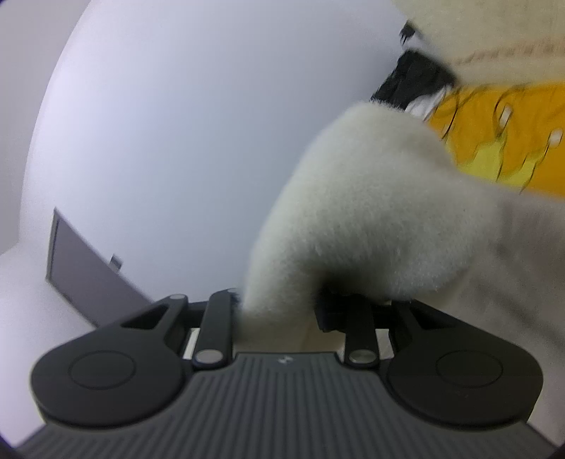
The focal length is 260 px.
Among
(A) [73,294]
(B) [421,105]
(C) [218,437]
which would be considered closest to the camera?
(C) [218,437]

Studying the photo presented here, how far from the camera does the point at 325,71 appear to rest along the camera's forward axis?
1.02 meters

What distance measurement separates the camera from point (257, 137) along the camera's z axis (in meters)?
1.16

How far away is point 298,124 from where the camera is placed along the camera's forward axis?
44.30 inches

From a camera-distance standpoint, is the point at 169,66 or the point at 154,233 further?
the point at 154,233

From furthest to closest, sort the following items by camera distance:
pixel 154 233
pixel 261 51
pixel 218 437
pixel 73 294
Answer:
pixel 73 294
pixel 154 233
pixel 261 51
pixel 218 437

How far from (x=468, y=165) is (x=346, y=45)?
2.935ft

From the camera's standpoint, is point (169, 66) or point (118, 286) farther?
point (118, 286)

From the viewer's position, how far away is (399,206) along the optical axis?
0.08 metres

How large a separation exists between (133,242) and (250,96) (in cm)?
110.7

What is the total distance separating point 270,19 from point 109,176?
121.7 centimetres

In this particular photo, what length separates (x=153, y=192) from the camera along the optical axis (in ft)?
4.28

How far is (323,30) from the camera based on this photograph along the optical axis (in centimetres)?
93.8

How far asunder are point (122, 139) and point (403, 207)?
1.51 metres

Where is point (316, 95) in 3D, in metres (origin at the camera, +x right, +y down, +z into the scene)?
(0.141, -0.549, 1.067)

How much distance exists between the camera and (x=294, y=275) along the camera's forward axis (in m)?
0.09

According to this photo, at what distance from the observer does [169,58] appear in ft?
3.35

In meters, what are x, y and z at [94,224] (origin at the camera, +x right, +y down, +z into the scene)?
(-1.271, 0.035, 1.408)

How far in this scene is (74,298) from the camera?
67.15 inches

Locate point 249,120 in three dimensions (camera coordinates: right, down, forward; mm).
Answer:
(-164, -450, 1134)

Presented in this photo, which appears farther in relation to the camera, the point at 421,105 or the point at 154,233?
the point at 154,233

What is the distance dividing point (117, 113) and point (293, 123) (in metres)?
0.97

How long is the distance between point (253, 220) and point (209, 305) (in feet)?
4.08
